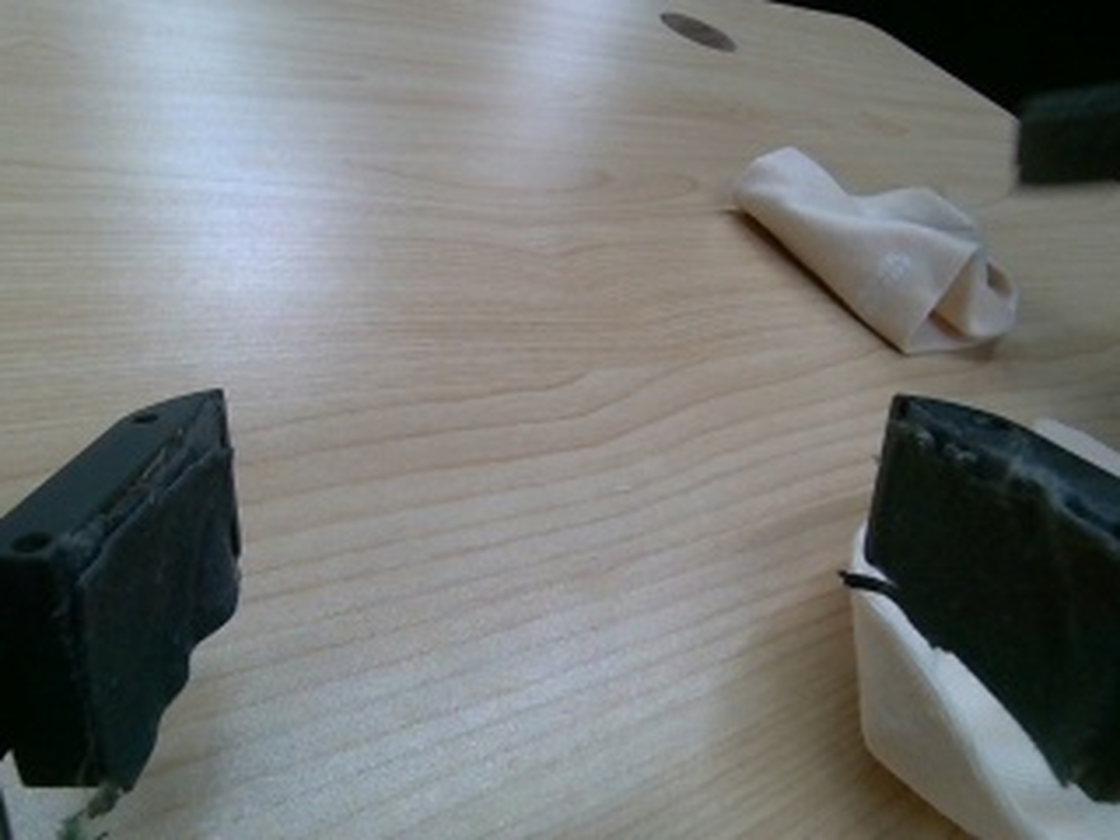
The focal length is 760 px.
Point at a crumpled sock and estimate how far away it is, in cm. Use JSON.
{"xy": [883, 260], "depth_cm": 24.6}
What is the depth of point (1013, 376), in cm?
25.9
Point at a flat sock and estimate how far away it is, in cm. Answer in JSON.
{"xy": [960, 750], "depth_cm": 10.2}
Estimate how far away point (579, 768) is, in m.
0.122
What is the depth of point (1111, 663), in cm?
6.2
